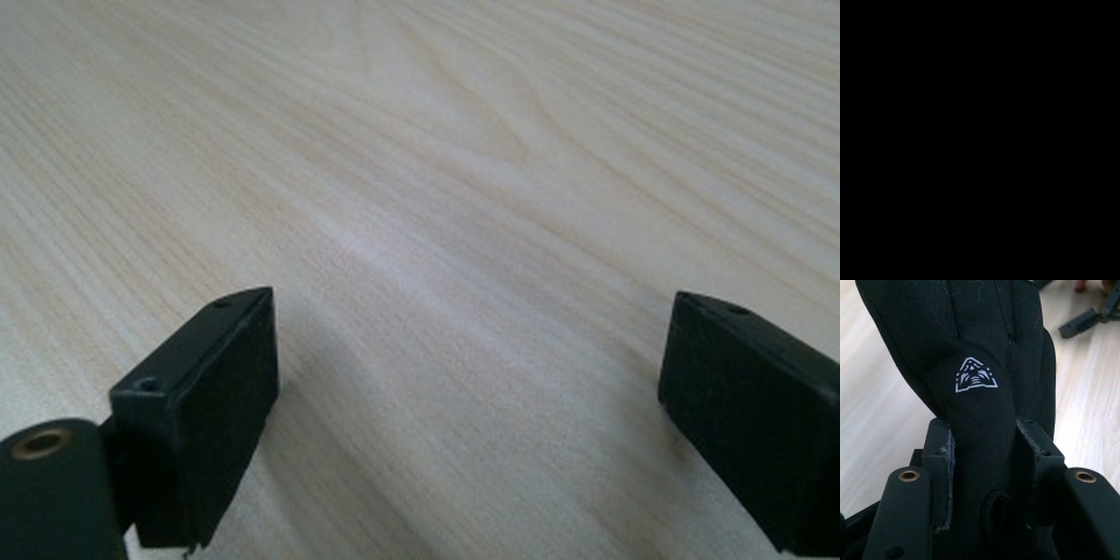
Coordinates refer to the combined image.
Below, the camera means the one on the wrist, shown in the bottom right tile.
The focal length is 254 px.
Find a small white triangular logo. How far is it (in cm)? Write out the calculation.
Location: (977, 376)
Edge pixels: (956, 375), (990, 371)
Apparent size = √((990 − 956)² + (375 − 371)²) = 34 px
True size ≈ 1.4 cm
Distance = focal length × true size / apparent size = 254 × 1.4 / 34 = 10.5 cm
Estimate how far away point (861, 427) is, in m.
0.231
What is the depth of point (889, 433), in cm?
23.3
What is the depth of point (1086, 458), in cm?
25.4
